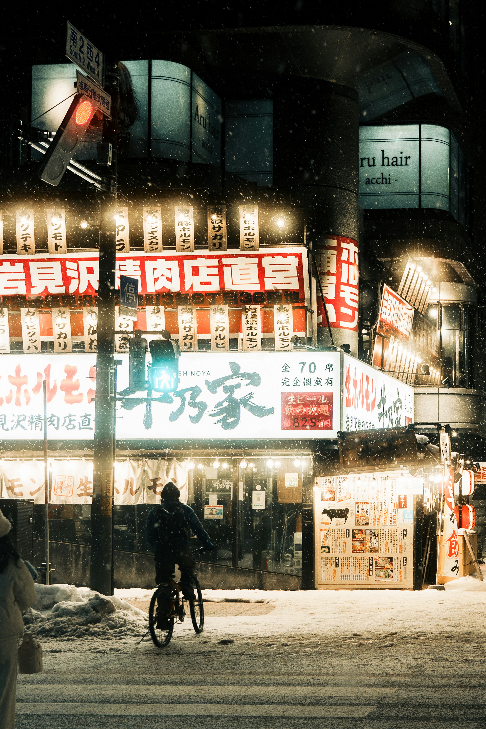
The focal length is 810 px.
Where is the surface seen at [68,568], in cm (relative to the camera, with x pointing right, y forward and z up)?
(-376, 1755, -439)

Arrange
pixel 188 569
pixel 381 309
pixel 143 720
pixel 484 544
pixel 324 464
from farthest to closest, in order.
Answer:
pixel 484 544 → pixel 381 309 → pixel 324 464 → pixel 188 569 → pixel 143 720

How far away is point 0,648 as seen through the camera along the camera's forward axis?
5.65 m

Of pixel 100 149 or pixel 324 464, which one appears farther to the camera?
pixel 324 464

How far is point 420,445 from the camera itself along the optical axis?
596 inches

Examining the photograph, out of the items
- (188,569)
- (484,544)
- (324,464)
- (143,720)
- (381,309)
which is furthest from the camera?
(484,544)

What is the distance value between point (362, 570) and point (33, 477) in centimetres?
729

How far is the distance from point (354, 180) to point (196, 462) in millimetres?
8154

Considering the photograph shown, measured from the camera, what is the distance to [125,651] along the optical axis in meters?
10.5

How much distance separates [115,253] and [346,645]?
7.19 meters

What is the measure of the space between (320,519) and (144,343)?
6002 mm

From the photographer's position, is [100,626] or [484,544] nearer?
[100,626]

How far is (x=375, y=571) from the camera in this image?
54.0ft

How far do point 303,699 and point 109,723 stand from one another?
6.25 ft

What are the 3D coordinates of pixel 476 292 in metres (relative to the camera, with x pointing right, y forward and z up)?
(9.73, 33.88, 2.99)

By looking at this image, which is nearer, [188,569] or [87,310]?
[188,569]

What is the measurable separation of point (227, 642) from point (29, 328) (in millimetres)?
10167

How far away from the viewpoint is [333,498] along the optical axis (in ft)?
54.9

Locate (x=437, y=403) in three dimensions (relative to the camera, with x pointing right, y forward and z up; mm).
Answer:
(7139, 29906, -1431)

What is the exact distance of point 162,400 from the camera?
1330 cm

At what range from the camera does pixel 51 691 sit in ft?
27.3

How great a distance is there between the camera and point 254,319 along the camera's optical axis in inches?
704

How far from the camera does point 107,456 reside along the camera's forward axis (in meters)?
13.0
